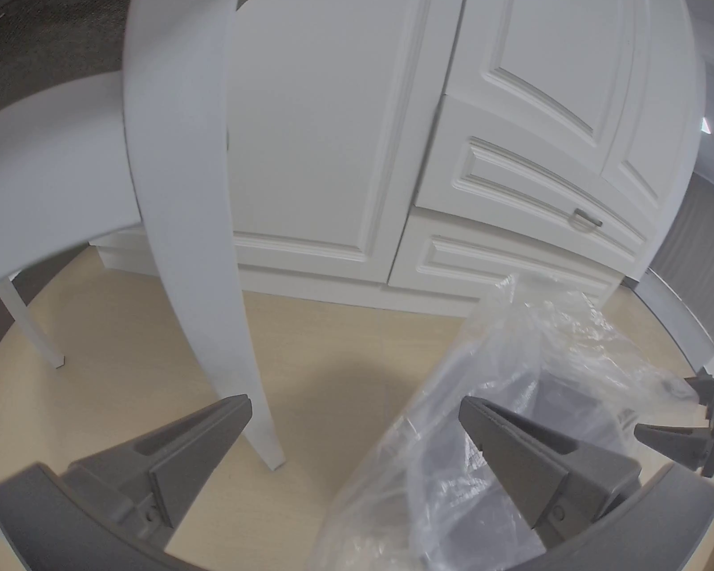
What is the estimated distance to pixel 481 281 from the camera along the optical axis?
0.491 meters

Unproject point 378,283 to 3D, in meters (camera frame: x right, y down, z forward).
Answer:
(0.047, -0.005, 0.500)

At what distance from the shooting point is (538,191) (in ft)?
1.119

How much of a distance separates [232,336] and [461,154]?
389mm

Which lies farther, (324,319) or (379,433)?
(324,319)

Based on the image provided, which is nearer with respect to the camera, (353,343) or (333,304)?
(353,343)

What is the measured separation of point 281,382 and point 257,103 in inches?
17.63

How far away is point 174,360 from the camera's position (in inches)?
13.41

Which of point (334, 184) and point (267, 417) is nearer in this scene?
point (267, 417)

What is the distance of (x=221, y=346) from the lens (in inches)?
3.40

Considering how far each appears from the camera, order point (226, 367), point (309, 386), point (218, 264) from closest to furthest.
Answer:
1. point (218, 264)
2. point (226, 367)
3. point (309, 386)

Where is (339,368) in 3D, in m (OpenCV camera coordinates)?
(-0.031, 0.152, 0.410)

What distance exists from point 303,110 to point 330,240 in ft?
0.740

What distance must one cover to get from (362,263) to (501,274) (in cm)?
32.3

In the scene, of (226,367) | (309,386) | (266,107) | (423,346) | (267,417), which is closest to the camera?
(226,367)

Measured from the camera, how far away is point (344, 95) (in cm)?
27.4

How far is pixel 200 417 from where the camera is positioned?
0.064 metres

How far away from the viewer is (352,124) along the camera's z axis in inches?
11.88

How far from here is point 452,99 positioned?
0.266 meters

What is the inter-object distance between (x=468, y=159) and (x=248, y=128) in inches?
13.82

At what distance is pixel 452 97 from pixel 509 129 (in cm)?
10.8

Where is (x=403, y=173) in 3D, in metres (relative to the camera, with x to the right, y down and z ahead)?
(0.076, -0.181, 0.350)

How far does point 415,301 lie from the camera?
0.537 meters
